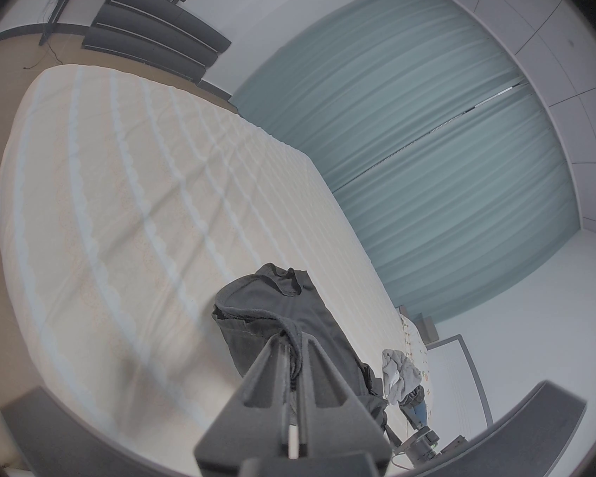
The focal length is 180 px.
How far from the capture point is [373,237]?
1557 mm

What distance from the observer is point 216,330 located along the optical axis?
196mm

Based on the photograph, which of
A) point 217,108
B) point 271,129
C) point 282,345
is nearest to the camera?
point 282,345

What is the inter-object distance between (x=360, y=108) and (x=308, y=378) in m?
1.807

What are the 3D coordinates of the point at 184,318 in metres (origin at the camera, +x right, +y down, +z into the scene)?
(-0.127, 0.089, 0.172)

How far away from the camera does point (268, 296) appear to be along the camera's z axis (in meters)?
0.289

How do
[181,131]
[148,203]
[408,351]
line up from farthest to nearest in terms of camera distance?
[408,351], [181,131], [148,203]

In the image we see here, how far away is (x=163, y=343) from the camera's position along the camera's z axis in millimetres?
140

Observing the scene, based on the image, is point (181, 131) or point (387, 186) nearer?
point (181, 131)

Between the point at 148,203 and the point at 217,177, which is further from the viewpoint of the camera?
the point at 217,177

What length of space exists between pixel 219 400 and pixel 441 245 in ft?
5.918

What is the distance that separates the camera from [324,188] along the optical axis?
47.92 inches

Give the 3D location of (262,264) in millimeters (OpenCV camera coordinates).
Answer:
(-64, 47, 328)

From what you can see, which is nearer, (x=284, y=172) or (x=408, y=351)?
(x=284, y=172)

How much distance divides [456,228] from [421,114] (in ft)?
3.284

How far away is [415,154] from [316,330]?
157.3 centimetres

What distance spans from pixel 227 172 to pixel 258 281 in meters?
0.243

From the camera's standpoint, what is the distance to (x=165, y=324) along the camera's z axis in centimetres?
15.2

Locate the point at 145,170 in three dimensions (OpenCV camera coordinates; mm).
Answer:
(-217, -99, 203)

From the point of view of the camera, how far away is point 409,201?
1.381 metres

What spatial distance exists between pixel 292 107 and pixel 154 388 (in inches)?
79.15

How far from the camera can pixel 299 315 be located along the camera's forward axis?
0.332 meters

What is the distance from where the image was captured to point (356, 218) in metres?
1.576
